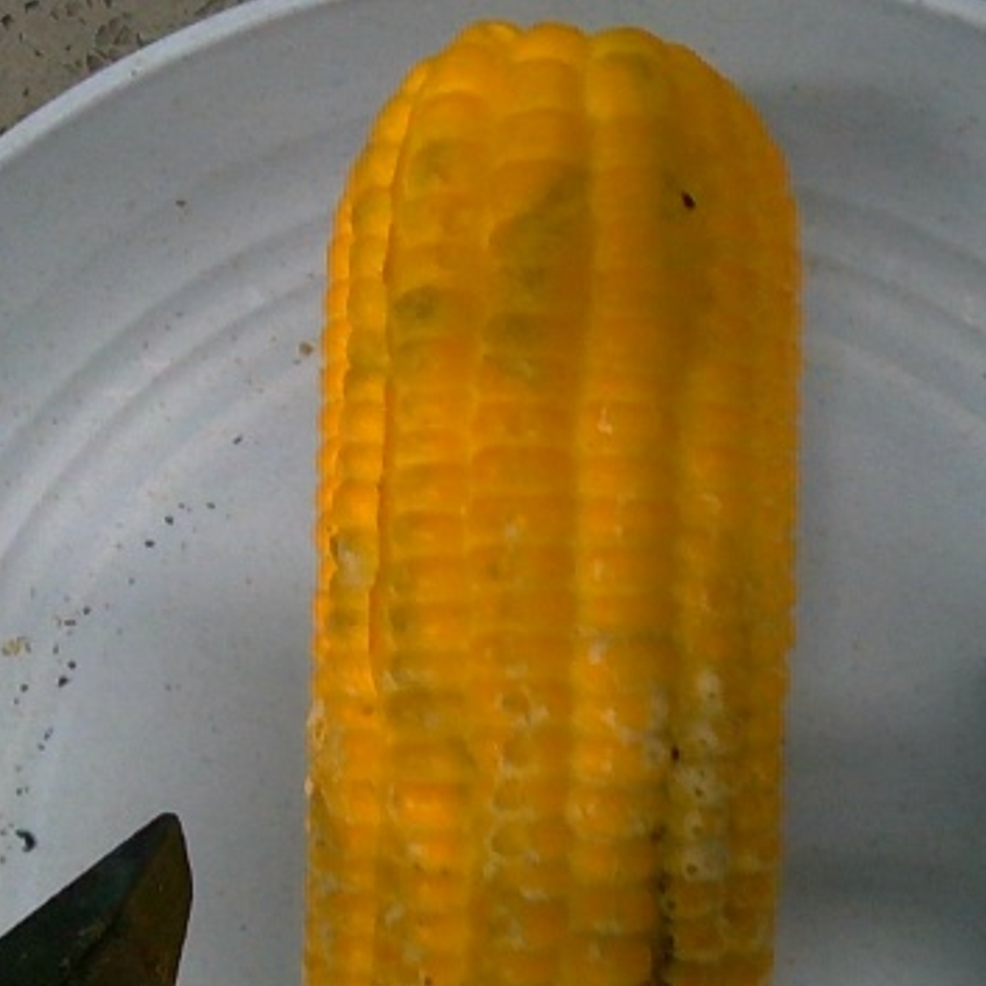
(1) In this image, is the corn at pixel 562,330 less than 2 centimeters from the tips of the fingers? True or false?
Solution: False
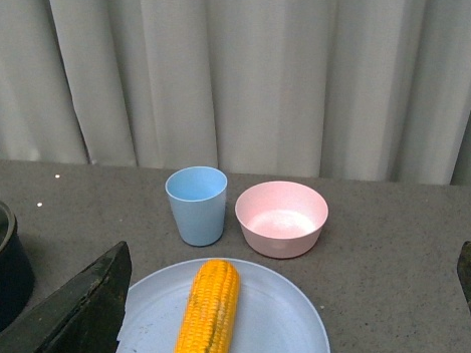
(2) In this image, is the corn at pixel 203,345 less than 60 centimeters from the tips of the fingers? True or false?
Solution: True
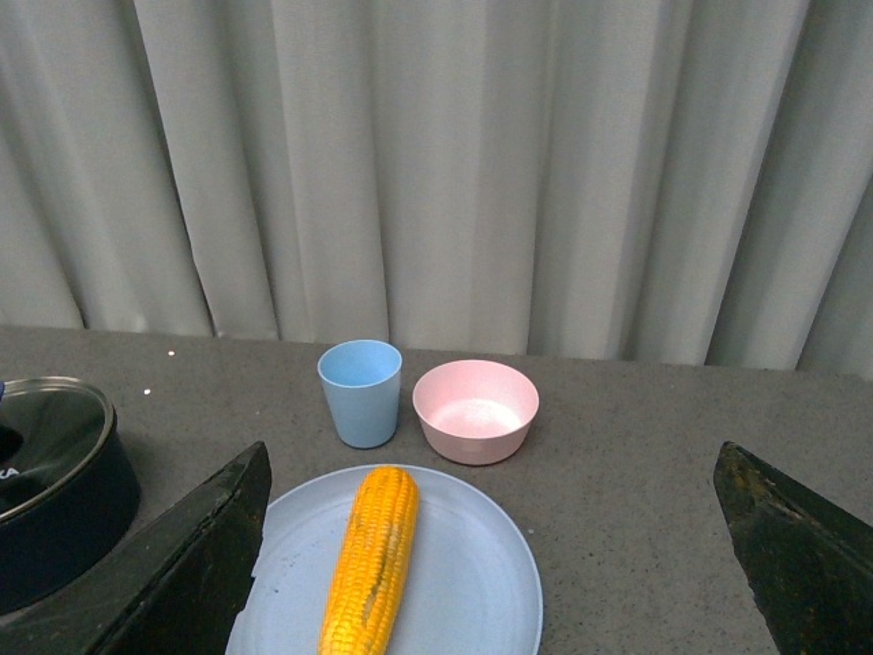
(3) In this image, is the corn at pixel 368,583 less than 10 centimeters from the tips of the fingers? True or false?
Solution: False
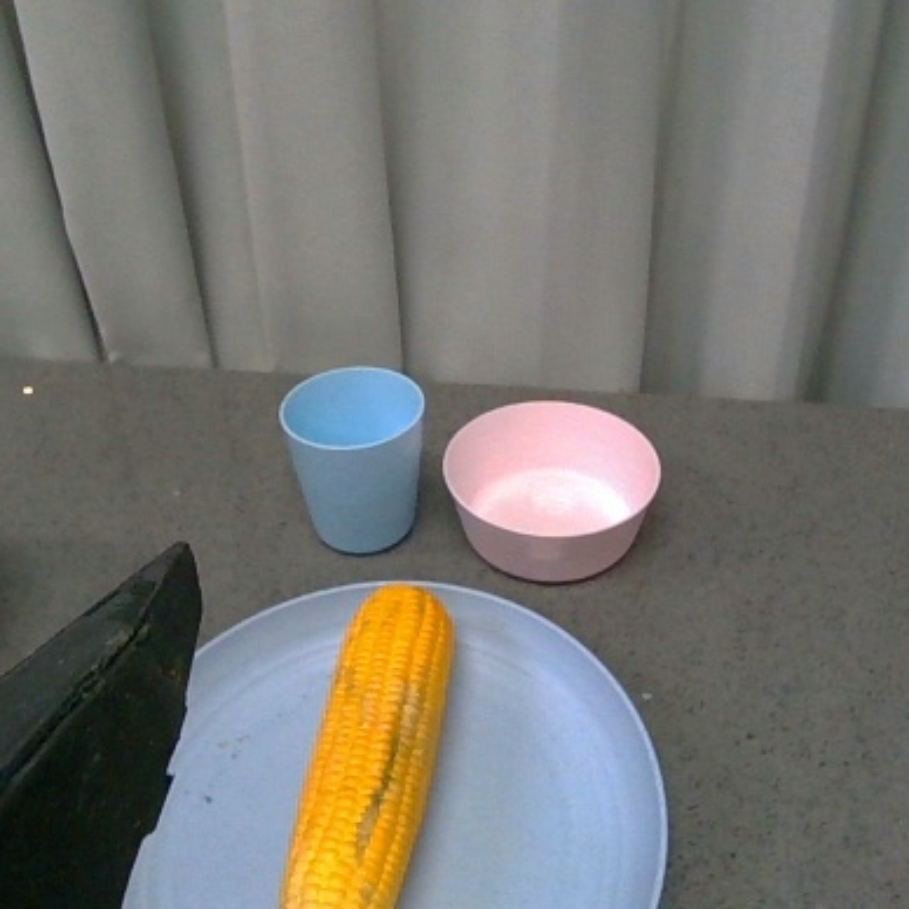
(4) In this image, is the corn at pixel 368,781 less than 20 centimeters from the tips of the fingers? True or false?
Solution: False
